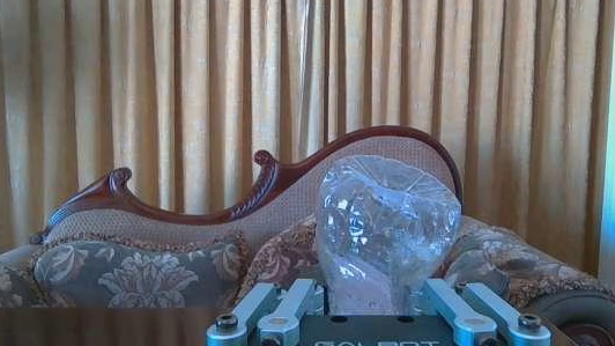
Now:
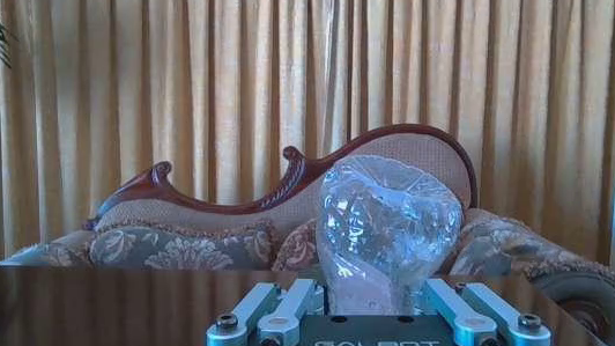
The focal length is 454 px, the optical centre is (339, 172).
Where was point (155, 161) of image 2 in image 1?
[115, 166]
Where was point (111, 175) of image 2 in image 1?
[67, 182]
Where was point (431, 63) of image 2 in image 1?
[412, 61]
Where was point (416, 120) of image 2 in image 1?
[397, 122]
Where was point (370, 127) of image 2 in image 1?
[348, 130]
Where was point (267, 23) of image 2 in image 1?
[238, 18]
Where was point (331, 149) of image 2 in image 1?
[307, 153]
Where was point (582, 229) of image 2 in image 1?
[567, 234]
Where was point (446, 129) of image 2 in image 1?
[429, 131]
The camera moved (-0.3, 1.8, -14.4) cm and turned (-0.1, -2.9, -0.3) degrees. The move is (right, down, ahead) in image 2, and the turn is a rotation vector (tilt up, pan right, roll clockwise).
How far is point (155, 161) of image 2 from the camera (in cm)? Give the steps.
In image 1: (115, 166)
Lens distortion: small
Corrected for the turn = (115, 166) rotated by (0.1, 2.9, 0.3) degrees = (143, 164)
Parallax in x = 143 - 155 = -12 px
Pixels from centre = 143 - 339 = -196 px
Depth = (focal length * move right - pixels from centre * move ahead) / parallax = (454 * (-0.3) - (-196) * (-14.4)) / (-12) = (-136.2 - 2822.4) / (-12) = -2958.6 / (-12) = 246.5 cm
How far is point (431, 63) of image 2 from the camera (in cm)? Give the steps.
In image 1: (412, 61)
Lens distortion: small
Corrected for the turn = (412, 61) rotated by (0.1, 2.9, 0.3) degrees = (436, 60)
Parallax in x = 436 - 431 = 5 px, too small to triangulate
Depth ~ 249.5 cm
